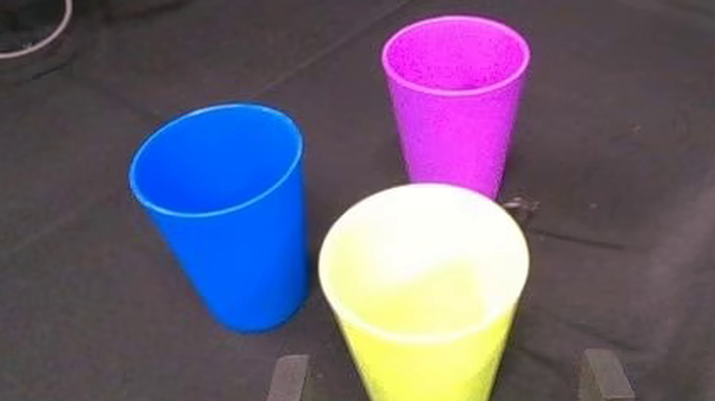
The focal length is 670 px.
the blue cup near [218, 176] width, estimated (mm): 55
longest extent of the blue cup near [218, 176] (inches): 3.6
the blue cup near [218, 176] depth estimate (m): 0.287
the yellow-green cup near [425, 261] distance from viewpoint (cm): 24.2
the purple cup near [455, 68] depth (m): 0.333
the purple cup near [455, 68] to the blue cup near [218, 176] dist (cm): 12.7
